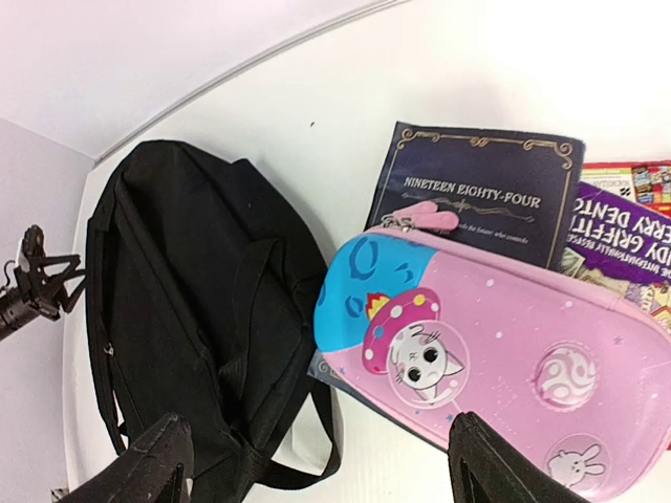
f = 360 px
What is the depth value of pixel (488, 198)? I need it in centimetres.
21 cm
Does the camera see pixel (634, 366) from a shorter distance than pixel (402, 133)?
yes
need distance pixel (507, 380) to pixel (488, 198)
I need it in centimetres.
12 cm
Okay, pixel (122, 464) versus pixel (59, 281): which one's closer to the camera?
pixel (122, 464)
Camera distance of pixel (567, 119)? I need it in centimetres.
24 cm
